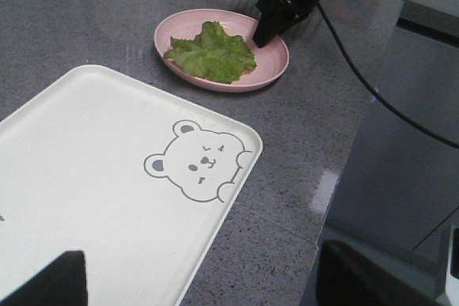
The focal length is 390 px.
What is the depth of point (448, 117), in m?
0.94
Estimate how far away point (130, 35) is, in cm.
60.6
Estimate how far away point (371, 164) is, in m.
1.14
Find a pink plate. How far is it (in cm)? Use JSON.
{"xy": [183, 24], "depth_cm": 61.7}
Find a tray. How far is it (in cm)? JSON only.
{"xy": [112, 168], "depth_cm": 42.3}
